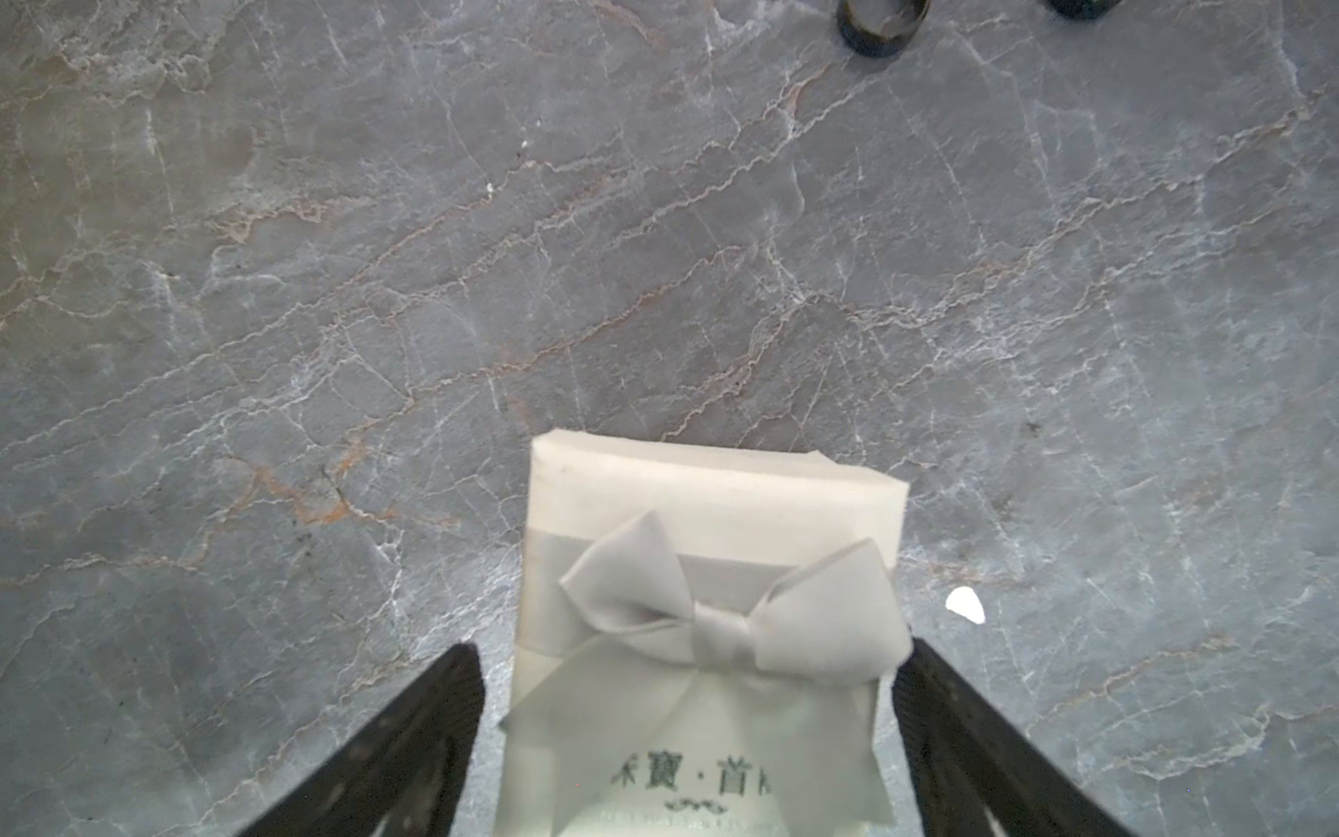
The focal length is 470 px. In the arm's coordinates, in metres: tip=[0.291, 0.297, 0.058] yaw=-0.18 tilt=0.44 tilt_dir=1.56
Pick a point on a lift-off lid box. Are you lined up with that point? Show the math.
Lift-off lid box: pixel (710, 492)
Where the gripper would land: (691, 583)
Gap right in the picture ≈ 0.007 m
Gap up in the picture ≈ 0.037 m
Picture right, in the arm's axes = (cos(yaw), sin(yaw)) = (cos(-0.18), sin(-0.18)) = (0.984, -0.179)
Picture up, in the arm's axes = (-sin(yaw), cos(yaw)) = (0.179, 0.984)
Move = gap right × picture right + gap up × picture up = 0.007 × (0.984, -0.179) + 0.037 × (0.179, 0.984) = (0.014, 0.035) m
Goal = tip + move = (0.291, 0.297) + (0.014, 0.035) = (0.305, 0.332) m
Length of the move = √(0.014² + 0.035²) = 0.038 m
Lined up (within 0.02 m)? 0.038 ≥ 0.02, so no
